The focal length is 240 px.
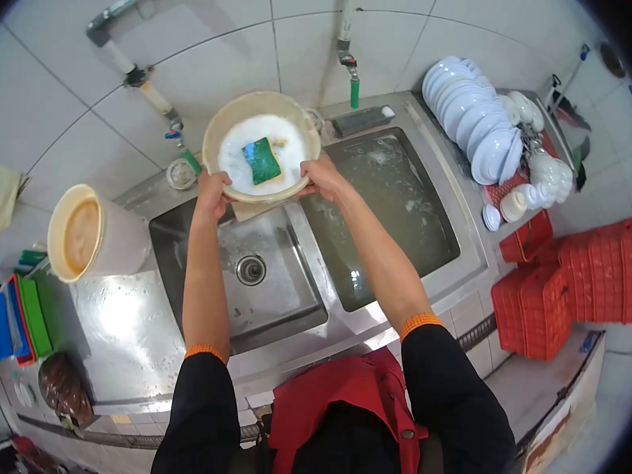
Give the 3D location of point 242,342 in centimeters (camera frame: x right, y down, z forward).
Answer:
(-28.2, 41.1, 85.3)

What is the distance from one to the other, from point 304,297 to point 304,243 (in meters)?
0.345

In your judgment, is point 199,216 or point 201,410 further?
point 199,216

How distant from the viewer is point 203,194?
16.02 inches

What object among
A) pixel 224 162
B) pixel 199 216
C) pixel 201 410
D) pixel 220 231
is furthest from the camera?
pixel 220 231

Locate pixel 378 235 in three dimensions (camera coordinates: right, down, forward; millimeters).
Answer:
(102, -2, 390)

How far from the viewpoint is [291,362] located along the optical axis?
564 millimetres

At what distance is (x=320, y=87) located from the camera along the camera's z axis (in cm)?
57.3

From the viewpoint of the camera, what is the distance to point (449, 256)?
2.309 feet

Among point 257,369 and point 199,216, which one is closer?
point 199,216

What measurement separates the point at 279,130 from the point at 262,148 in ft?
0.221

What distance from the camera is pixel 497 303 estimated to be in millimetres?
1370

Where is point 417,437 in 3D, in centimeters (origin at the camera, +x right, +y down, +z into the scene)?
(11.3, 20.8, 17.4)

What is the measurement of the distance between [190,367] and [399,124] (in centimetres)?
84.0

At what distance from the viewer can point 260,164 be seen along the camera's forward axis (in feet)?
1.669

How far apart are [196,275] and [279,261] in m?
0.573

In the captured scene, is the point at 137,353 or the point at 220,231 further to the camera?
the point at 220,231

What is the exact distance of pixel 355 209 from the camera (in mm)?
411

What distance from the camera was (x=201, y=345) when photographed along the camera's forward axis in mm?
308

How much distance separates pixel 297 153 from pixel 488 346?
1.881 meters

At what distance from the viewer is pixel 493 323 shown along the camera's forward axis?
1.398 meters

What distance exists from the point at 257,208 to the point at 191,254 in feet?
0.798

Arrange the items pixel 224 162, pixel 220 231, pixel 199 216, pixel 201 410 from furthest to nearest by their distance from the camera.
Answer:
pixel 220 231 → pixel 224 162 → pixel 199 216 → pixel 201 410
